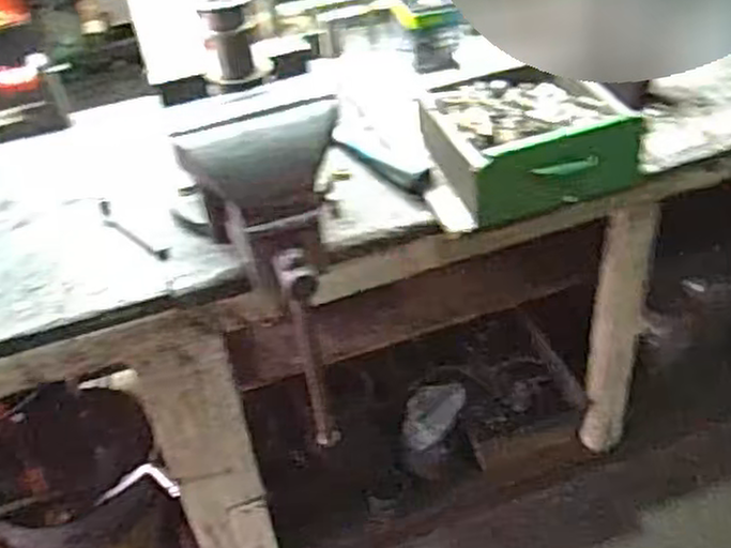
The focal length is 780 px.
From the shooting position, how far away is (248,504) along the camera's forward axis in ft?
4.740

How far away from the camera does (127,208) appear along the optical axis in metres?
1.224

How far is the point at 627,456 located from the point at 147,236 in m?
1.133

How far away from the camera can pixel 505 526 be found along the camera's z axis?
5.573 feet

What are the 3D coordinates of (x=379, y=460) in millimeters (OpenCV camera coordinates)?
(30, 406, 1696)

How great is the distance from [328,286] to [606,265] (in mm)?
564

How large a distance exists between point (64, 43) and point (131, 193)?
2.669ft

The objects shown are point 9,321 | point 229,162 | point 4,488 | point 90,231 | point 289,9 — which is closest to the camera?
point 229,162

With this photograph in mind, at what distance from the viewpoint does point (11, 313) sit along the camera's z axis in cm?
109.2

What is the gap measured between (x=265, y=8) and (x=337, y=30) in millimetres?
249

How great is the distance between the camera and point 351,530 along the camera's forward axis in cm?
166.3

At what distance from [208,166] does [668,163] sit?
2.283ft

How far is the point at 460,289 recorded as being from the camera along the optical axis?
1668 millimetres

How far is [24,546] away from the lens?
145.6 cm

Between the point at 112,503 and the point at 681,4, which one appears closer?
the point at 681,4

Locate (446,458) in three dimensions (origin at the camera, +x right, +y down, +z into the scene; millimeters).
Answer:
(180, 409, 1726)

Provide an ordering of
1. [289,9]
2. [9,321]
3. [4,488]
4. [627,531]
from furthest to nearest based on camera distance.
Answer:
[289,9] > [627,531] > [4,488] > [9,321]

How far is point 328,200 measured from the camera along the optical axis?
1188mm

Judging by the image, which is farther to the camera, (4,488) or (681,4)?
(4,488)

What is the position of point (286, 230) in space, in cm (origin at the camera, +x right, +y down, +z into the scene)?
(-9.5, -5.2, 93.8)

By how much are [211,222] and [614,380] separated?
37.64 inches

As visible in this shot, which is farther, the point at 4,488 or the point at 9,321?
the point at 4,488

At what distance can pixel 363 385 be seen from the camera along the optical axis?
167.5 cm
